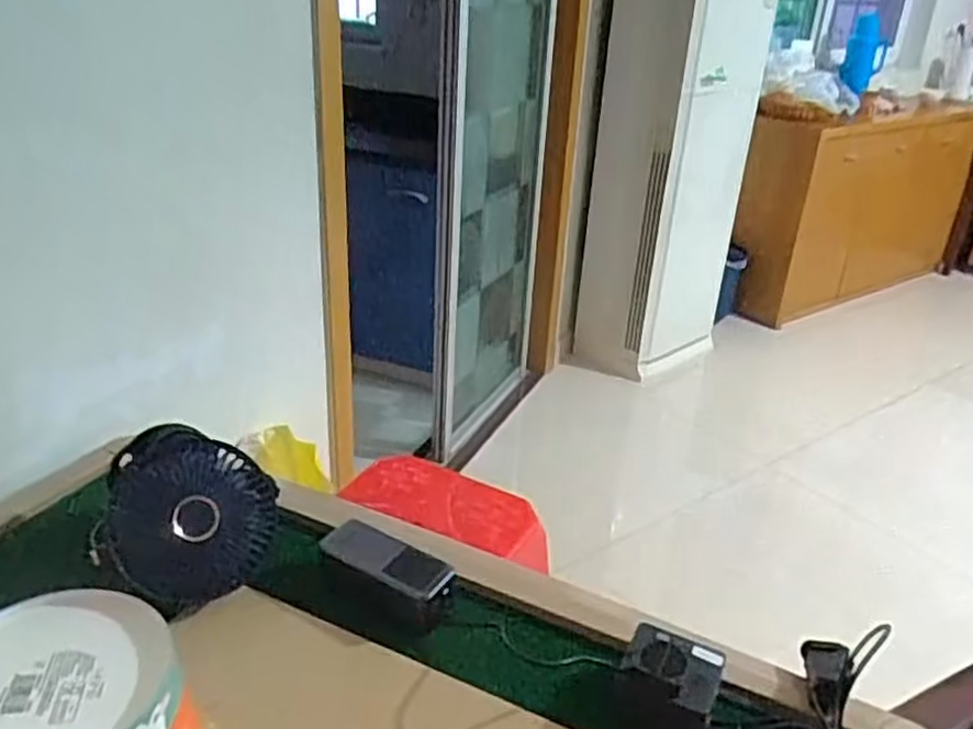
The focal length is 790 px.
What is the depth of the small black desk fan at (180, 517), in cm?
76.0
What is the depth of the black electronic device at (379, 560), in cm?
73.9
